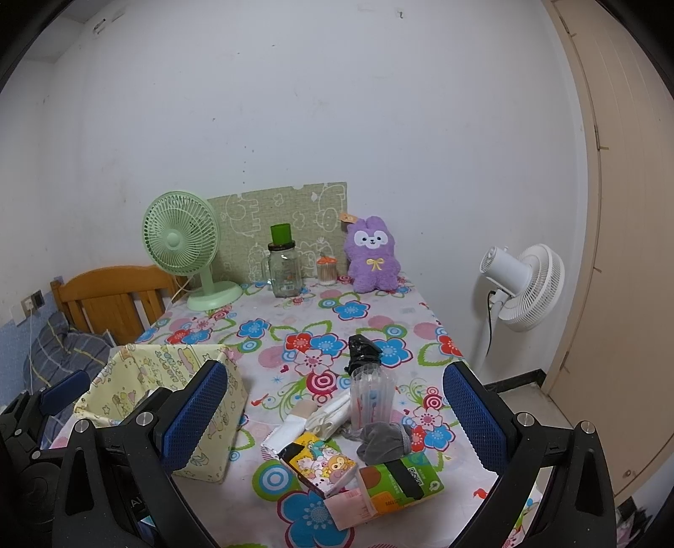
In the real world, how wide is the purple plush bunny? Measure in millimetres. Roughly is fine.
122 mm.
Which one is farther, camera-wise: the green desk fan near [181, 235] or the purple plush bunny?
The purple plush bunny.
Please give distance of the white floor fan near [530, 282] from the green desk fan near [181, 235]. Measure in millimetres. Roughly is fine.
943 mm.
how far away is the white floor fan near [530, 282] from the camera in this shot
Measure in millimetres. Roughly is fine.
609 mm.
